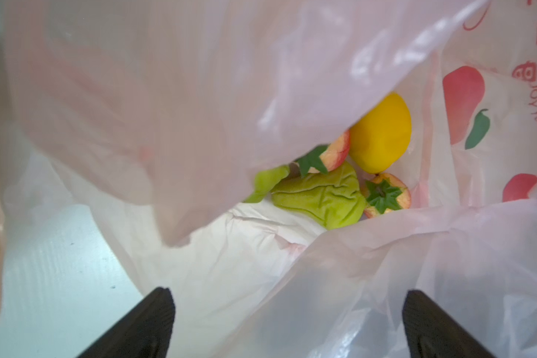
In the approach direction, what's the distance between the fingertips and the yellow fruit located at (380,134)?
A) 635 mm
B) 317 mm
C) 159 mm
D) 79 mm
Answer:
C
Tell me the horizontal and vertical moves to align the end effector with the yellow fruit located at (380,134).
A) 86 mm left; 5 mm up
B) 86 mm right; 5 mm up
Answer:
B
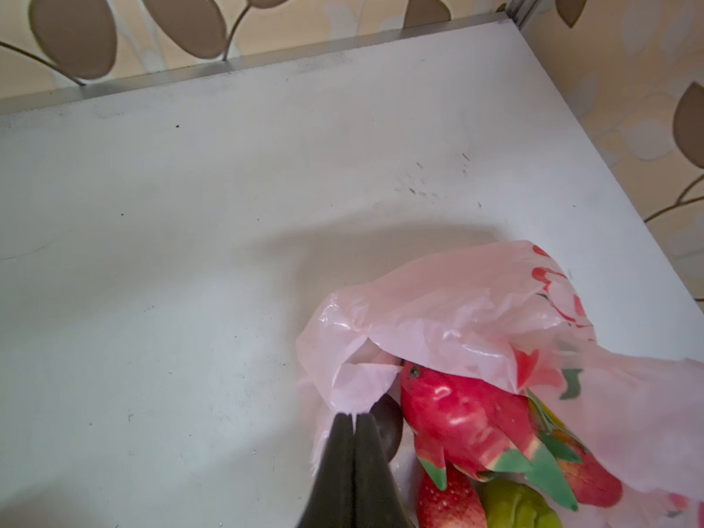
In the approach direction, what's the distance between the fingertips and the strawberry located at (452,508)?
A) 40 mm
B) 16 mm
C) 64 mm
D) 25 mm
Answer:
C
Tell me the horizontal and vertical moves to align the end effector with the strawberry located at (452,508).
A) 77 mm left; 182 mm up
B) 77 mm left; 182 mm down
C) 77 mm right; 182 mm up
D) 77 mm right; 182 mm down
Answer:
D
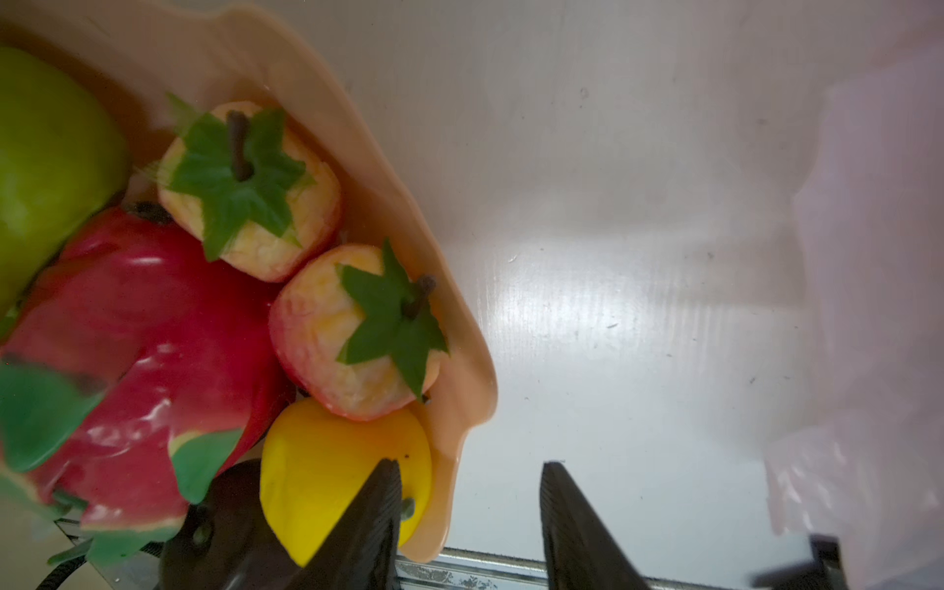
In the approach direction, what's the distance between the fingertips and the pale pink plastic bag located at (853,472)?
A) 89 mm
B) 48 mm
Answer:
B
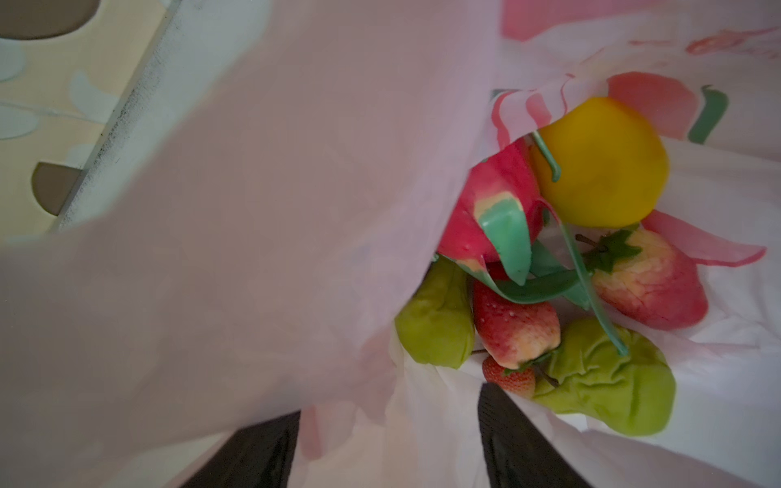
In the approach direction, what's the distance between the fingertips and the strawberry located at (646,280)?
A) 50 mm
B) 80 mm
Answer:
B
